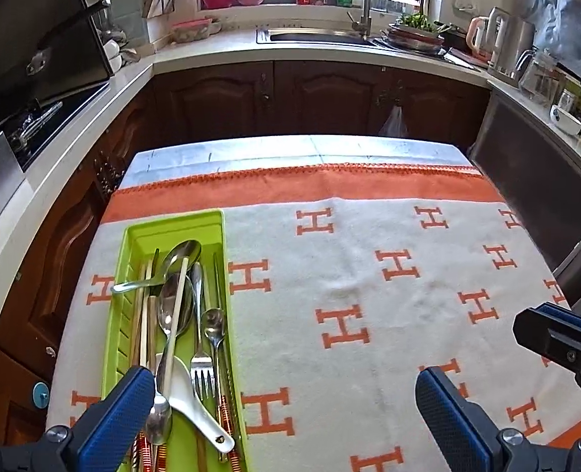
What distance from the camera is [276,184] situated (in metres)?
0.452

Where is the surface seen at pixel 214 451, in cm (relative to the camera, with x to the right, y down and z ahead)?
(-6.2, 17.2, 20.0)

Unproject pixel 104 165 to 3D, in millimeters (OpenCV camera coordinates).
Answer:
(-369, -154, 534)

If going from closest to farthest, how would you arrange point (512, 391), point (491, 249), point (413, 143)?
point (512, 391)
point (491, 249)
point (413, 143)

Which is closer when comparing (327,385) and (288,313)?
(327,385)

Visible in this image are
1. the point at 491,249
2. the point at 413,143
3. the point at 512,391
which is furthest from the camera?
the point at 413,143

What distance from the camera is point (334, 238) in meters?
0.376

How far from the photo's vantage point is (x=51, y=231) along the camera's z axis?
14.08 inches

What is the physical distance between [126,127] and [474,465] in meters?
0.807

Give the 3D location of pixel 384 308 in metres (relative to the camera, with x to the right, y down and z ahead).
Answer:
(0.099, 0.073, 0.308)

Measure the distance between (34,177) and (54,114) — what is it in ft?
1.059

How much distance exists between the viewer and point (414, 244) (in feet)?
1.236

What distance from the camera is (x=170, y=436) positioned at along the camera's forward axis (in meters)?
0.206

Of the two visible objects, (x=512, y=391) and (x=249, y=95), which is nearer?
(x=512, y=391)

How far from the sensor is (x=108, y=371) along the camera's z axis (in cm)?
20.7

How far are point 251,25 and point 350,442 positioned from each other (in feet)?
4.735

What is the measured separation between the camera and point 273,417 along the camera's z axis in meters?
0.228

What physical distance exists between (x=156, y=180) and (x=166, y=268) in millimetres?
219

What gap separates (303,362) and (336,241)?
6.24 inches

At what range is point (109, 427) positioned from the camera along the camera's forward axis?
0.066m

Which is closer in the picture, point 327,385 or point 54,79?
point 327,385

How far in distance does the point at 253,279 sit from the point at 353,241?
13.2 centimetres

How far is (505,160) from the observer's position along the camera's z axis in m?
0.821
